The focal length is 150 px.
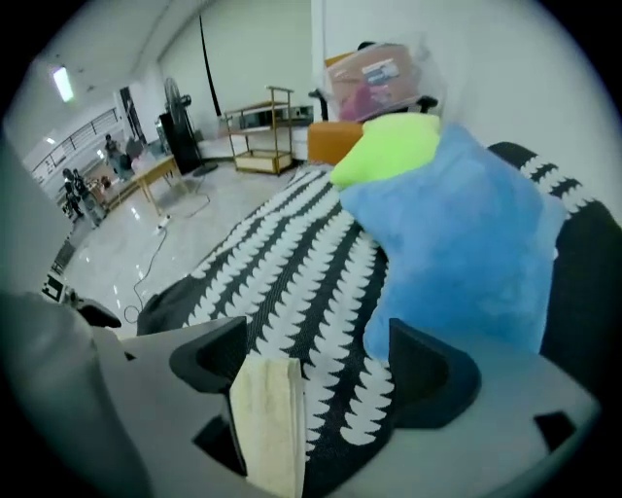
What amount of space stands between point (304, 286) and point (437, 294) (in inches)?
6.02

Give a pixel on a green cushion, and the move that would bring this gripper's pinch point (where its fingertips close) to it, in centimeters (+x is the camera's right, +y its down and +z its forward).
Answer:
(389,146), offset (14.6, -24.1, 11.1)

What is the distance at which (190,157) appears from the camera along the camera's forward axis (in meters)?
1.740

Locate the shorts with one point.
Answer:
(267,418)

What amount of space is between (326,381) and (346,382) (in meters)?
0.022

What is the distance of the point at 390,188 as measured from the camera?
0.147 m

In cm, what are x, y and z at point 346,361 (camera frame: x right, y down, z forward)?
(3.7, 12.4, 13.8)

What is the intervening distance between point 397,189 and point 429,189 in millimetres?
36

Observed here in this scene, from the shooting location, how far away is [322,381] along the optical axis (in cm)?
12.6

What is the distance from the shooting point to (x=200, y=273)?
0.218 metres

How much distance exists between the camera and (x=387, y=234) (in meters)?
0.153

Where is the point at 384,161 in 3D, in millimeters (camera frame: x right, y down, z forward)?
(126, -156, 223)

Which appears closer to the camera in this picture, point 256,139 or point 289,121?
point 289,121

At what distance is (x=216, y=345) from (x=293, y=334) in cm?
12.4

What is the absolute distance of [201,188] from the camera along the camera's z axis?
1333mm

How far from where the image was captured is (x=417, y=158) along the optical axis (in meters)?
0.176

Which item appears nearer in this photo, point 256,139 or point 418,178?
point 418,178

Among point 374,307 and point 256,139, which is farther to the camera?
point 256,139

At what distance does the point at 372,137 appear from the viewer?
250 millimetres
